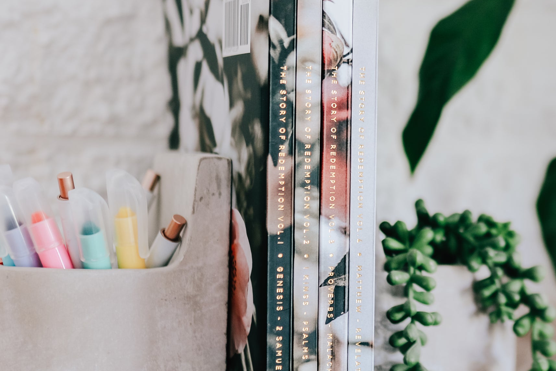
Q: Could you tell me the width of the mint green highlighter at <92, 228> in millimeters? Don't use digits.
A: Fourteen millimetres.
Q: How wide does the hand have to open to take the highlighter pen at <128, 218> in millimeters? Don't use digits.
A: Fourteen millimetres.
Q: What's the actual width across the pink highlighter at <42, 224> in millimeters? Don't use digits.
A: Twelve millimetres.
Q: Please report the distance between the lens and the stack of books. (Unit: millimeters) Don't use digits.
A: Four hundred twenty-two millimetres.
